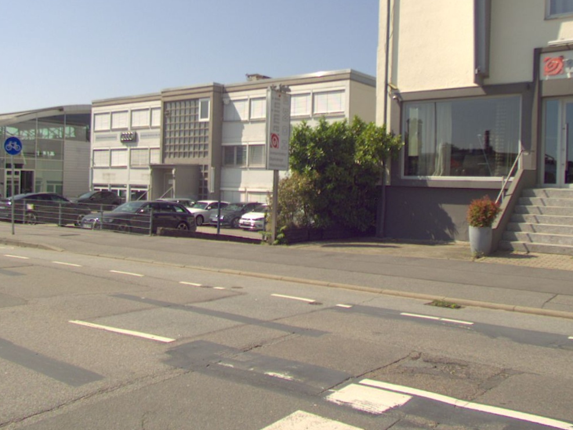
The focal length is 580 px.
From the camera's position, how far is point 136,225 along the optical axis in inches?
696

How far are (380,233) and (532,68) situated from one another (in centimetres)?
612

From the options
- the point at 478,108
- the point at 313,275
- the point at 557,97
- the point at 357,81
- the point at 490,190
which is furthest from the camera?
the point at 357,81

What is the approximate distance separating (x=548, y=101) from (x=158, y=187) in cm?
2923

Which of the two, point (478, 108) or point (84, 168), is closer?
point (478, 108)

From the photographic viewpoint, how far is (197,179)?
39.7 meters

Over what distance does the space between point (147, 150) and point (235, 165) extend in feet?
30.4

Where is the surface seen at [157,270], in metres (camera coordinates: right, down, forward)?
(-2.67, 1.10, 11.86)

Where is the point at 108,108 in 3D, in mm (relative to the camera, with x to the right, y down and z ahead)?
(-14908, -8620, 47030)

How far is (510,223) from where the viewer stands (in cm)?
1366

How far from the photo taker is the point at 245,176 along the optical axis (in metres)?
38.5

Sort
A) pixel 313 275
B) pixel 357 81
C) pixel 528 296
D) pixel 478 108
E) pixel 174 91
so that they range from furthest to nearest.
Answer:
pixel 174 91 → pixel 357 81 → pixel 478 108 → pixel 313 275 → pixel 528 296

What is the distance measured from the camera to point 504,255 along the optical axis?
12723 mm

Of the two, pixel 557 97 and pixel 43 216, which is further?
pixel 43 216

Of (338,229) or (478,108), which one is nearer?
(338,229)

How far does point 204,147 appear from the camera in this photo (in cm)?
3950

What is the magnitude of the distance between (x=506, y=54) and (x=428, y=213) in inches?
187

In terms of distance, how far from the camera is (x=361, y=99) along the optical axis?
3492 centimetres

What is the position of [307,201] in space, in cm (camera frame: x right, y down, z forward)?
(55, -37, 1608)

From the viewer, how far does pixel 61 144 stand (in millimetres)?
55585

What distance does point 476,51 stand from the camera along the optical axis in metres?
16.0

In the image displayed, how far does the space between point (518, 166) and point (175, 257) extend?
377 inches

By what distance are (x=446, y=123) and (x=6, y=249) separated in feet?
42.3
